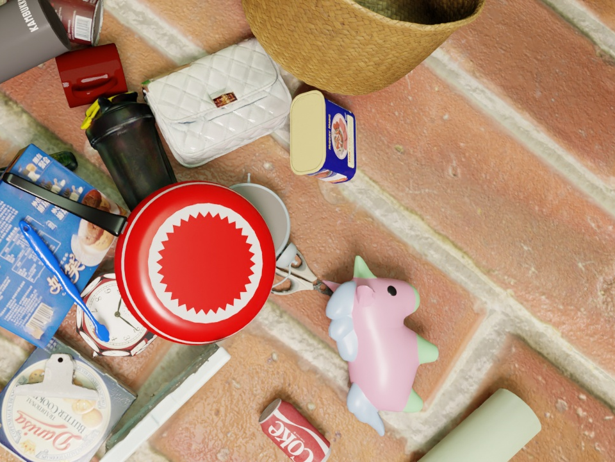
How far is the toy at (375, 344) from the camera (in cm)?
80.7
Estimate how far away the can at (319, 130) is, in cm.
84.3
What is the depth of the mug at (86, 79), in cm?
80.3
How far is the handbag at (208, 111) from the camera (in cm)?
84.1
